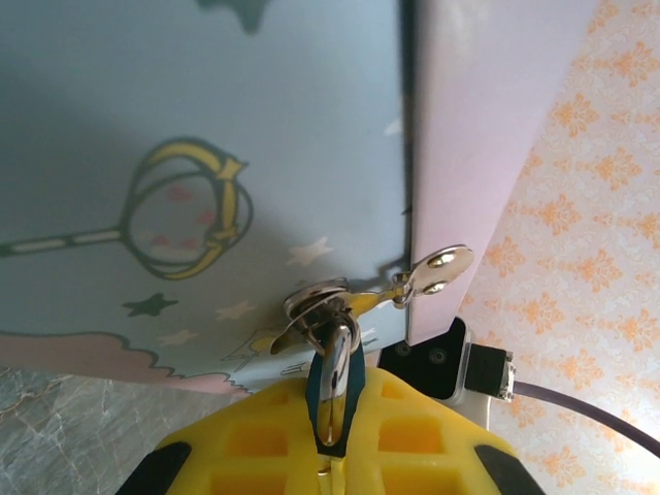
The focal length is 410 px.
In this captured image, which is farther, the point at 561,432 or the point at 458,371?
the point at 561,432

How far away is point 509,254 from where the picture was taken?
0.590 m

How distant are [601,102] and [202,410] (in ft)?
2.069

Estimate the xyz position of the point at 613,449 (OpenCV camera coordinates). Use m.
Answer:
(0.402, 0.280, 0.560)

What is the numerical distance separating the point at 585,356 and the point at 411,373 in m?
0.497

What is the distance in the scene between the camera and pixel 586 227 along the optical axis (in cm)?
56.4

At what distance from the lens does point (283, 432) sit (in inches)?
2.74

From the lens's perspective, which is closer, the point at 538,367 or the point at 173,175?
the point at 173,175

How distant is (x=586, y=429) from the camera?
568mm

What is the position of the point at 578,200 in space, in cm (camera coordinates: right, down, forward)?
(35.6, -6.7, 56.6)

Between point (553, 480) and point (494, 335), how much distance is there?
222 millimetres

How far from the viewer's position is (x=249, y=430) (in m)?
0.071

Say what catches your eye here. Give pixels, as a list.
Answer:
- tin (206, 124)

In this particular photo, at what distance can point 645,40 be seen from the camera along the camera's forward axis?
1.780 feet

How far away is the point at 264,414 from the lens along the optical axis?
7.4cm

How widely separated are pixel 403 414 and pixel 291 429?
20 millimetres

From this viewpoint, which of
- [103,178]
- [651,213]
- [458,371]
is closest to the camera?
[103,178]

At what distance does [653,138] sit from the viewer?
0.542 metres
